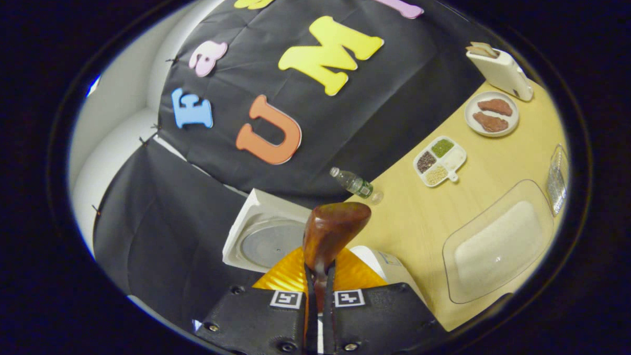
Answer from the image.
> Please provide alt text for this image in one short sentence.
A wide-angle gripper camera view shows a light tabletop with food items and a toaster beside a black cloth bearing colorful letters.
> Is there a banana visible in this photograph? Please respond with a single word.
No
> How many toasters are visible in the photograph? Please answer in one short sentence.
There is one toaster visible.
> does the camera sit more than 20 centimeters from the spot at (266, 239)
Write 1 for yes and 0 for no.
1
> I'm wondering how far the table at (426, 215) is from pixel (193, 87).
121.2 centimeters
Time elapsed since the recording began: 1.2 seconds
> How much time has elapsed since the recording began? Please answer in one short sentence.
The elapsed time since the recording began is 1.2 seconds.
